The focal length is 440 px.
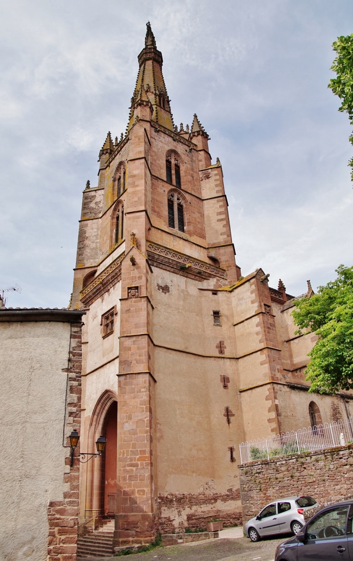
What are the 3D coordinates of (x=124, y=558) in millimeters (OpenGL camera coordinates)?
(-1486, -7940, -12453)

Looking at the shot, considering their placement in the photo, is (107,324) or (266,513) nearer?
(266,513)

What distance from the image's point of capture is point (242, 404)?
18938 millimetres

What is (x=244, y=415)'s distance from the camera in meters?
18.6

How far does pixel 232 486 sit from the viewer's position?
55.8ft

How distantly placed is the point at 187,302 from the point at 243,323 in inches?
111

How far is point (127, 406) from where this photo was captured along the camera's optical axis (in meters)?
15.3

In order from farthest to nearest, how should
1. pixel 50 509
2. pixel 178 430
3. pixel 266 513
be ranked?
pixel 178 430 > pixel 266 513 > pixel 50 509

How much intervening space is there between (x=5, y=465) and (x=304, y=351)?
17.5m

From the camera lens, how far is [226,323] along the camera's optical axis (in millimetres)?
20766

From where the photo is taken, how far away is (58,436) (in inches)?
367

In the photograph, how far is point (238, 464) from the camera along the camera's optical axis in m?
17.5

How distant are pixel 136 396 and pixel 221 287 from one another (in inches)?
325

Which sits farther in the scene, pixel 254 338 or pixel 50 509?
pixel 254 338

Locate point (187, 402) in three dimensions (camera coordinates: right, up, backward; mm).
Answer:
(437, -4889, -17516)

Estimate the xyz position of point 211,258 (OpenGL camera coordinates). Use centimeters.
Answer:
(189, 118, -2381)

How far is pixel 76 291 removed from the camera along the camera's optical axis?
23.4 m

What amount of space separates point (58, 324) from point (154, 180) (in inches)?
584

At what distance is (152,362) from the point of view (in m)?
16.9

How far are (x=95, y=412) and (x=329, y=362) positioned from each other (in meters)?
9.85

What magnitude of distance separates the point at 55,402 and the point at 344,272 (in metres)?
12.4

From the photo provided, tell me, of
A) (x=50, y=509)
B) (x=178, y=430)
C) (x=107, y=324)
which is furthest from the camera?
(x=107, y=324)

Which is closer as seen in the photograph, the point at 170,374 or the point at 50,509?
the point at 50,509
